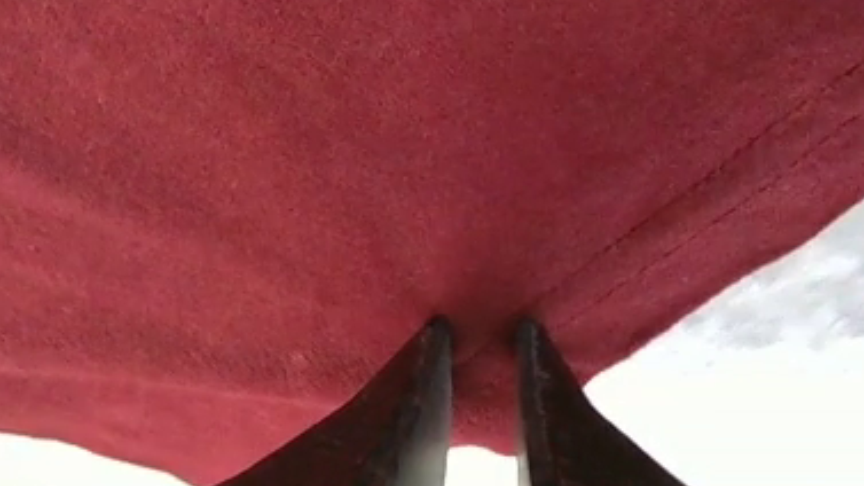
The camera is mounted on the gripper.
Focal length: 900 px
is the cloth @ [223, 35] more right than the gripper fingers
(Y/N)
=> N
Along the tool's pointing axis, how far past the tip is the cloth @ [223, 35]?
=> approximately 0.7 cm
